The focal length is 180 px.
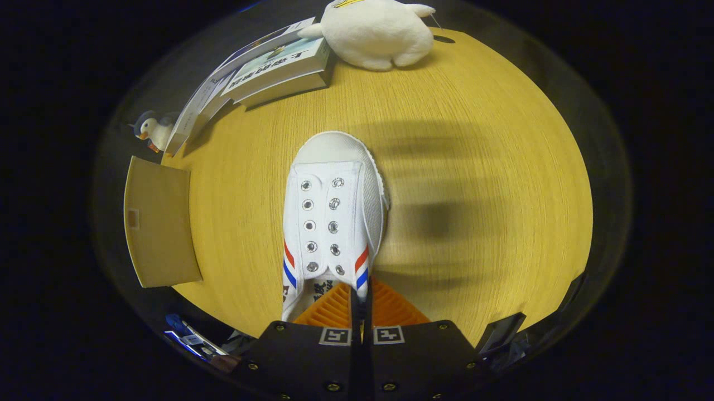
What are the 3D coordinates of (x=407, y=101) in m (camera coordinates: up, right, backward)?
(0.151, 0.055, -0.187)

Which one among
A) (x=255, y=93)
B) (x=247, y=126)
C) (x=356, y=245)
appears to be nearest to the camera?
(x=356, y=245)

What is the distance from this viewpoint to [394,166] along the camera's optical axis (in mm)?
184

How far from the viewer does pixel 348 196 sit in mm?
129

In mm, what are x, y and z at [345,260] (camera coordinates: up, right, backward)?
(-43, -12, -125)

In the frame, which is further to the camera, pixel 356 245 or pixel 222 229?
pixel 222 229

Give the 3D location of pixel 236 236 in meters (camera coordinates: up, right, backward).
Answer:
(-0.048, -0.183, -0.218)

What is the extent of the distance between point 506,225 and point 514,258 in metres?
0.05

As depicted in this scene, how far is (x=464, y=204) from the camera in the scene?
0.17 m

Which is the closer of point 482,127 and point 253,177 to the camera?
point 482,127

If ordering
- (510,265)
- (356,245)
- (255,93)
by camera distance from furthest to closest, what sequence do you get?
(255,93), (510,265), (356,245)

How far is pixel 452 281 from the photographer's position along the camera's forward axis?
0.533ft

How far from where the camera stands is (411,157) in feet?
0.59

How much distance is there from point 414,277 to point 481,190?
0.13 m

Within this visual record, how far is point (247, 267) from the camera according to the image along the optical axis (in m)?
0.21

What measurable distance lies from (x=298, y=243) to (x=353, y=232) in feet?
0.15

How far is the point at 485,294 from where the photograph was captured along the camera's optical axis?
15.2 cm

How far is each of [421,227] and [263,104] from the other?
1.071 ft

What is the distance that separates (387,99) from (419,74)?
8.3 cm

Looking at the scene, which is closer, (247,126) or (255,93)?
(255,93)

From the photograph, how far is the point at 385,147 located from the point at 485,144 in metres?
0.12

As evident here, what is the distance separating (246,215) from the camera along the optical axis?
216mm

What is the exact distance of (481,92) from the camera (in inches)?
6.67
